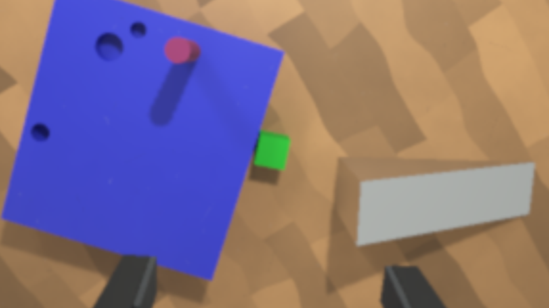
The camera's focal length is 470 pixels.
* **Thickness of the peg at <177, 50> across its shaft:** 0.7 inches
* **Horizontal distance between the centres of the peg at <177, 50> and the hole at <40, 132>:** 5.5 inches
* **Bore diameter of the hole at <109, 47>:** 0.9 inches
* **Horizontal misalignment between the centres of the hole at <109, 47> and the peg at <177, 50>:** 2.5 inches
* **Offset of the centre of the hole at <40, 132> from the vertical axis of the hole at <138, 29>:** 4.6 inches
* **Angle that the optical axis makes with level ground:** 78 degrees
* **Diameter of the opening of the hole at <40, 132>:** 0.6 inches
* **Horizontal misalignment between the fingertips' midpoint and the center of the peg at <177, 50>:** 3.6 inches
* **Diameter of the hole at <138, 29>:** 0.5 inches
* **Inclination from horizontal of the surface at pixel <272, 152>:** 0 degrees
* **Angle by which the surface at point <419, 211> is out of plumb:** 64 degrees
